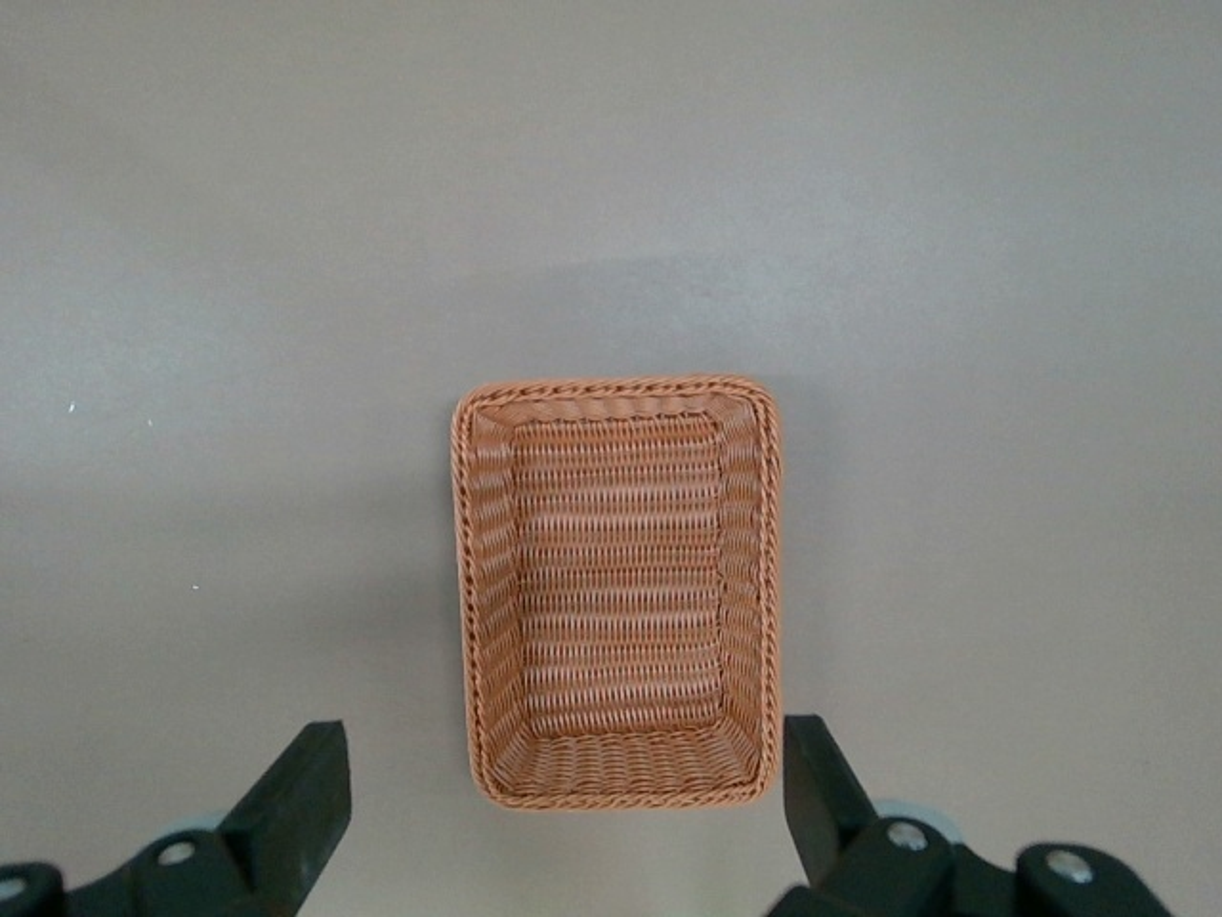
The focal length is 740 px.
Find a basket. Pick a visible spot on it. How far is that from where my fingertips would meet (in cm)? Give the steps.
Where the fingertips would meet: at (567, 730), depth ≈ 16.4 cm
Basket: at (617, 497), depth ≈ 60.8 cm
Forward = object depth - fingertip depth = 60.8 - 16.4 = 44.4 cm
Right of the fingertips ≈ 1.2 cm
Down from the fingertips ≈ -3.0 cm
Total distance = √(forward² + right² + down²) = √(44.4² + 1.2² + (-3.0)²) = 44.5 cm
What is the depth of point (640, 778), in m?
0.588
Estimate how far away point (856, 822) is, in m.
0.113
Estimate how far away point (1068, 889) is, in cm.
9.1
